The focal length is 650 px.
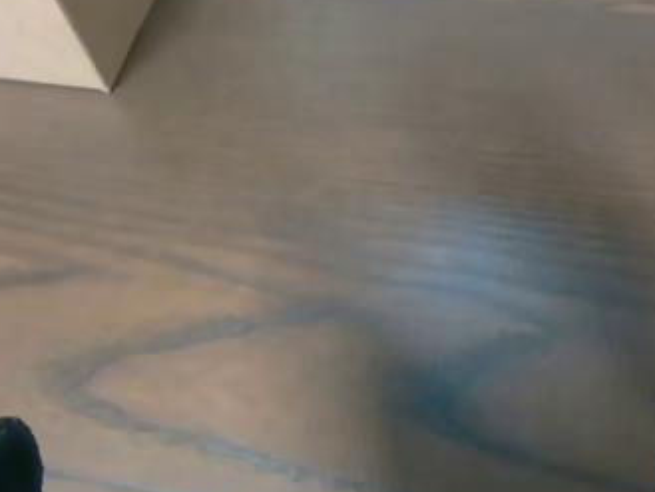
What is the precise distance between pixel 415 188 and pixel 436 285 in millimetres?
47

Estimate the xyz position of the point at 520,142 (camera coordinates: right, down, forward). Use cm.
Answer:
(8.7, -4.7, 28.9)

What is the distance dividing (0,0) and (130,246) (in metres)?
0.119

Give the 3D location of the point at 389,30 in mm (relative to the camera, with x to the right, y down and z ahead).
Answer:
(32, -110, 327)

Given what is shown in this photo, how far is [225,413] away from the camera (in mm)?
243

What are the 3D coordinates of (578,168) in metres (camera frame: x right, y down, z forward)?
(0.111, -0.034, 0.280)

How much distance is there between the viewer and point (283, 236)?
276 mm

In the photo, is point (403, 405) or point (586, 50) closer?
point (403, 405)

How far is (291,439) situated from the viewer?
0.237 metres

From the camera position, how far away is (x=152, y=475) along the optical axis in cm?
23.5

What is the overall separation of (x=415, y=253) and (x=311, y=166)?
63mm

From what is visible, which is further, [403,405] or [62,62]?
[62,62]

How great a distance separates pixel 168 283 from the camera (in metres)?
0.270

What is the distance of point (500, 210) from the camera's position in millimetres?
274

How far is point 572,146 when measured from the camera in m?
0.286

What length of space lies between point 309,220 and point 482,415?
107mm

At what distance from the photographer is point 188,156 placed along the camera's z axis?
11.80 inches

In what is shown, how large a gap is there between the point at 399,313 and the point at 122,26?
199 mm

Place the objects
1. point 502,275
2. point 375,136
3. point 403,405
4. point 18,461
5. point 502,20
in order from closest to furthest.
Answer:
point 18,461
point 403,405
point 502,275
point 375,136
point 502,20

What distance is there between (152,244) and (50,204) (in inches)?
2.15

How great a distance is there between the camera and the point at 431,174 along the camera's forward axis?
0.285m

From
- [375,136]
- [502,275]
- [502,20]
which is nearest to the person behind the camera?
[502,275]

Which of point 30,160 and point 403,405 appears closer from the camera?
point 403,405
